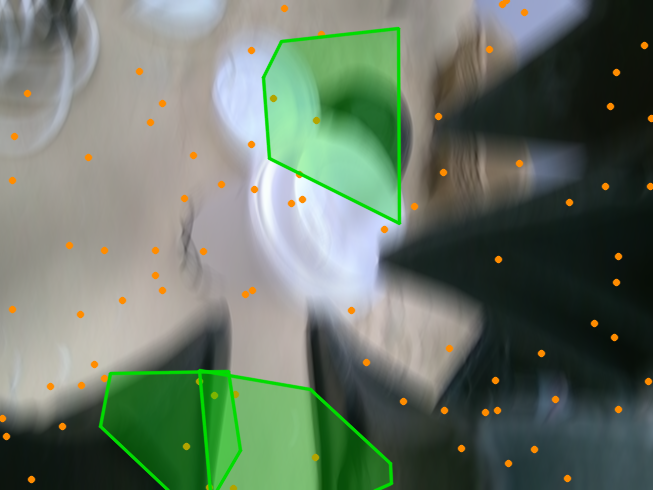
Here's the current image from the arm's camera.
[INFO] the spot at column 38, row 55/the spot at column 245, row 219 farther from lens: the spot at column 38, row 55
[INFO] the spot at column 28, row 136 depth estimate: 22 cm
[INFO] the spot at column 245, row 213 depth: 18 cm
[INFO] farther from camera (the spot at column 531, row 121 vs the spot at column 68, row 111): the spot at column 68, row 111
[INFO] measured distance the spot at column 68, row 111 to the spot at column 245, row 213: 14 cm
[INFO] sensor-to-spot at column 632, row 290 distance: 12 cm
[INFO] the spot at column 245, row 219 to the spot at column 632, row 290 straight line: 13 cm
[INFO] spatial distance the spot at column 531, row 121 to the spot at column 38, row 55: 25 cm
